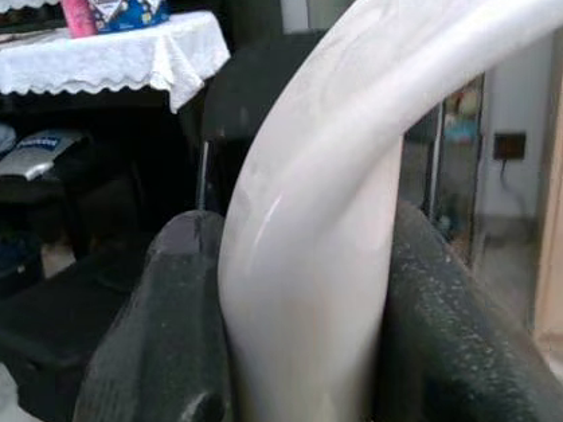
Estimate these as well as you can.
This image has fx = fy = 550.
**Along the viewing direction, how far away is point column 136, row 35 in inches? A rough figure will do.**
42

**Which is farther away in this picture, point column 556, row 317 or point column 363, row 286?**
point column 556, row 317

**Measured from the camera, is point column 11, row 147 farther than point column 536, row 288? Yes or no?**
yes

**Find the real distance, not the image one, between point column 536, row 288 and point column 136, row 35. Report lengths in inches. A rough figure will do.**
36

